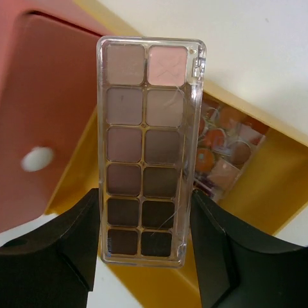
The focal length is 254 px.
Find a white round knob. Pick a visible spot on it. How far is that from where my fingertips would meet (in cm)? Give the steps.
Where the fingertips would meet: at (147, 193), depth ≈ 14.9 cm
White round knob: at (36, 158), depth ≈ 17.7 cm
Ahead = object depth - fingertip depth = 17.7 - 14.9 = 2.8 cm
Right of the fingertips ≈ -7.8 cm
Down from the fingertips ≈ -2.0 cm
Total distance = √(ahead² + right² + down²) = √(2.8² + (-7.8)² + (-2.0)²) = 8.5 cm
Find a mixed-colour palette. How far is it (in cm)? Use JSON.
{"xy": [224, 144], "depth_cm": 20.5}
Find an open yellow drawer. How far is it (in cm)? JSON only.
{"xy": [301, 186], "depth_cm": 15.9}
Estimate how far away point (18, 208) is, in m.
0.213
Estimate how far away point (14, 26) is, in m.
0.117
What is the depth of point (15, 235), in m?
0.437
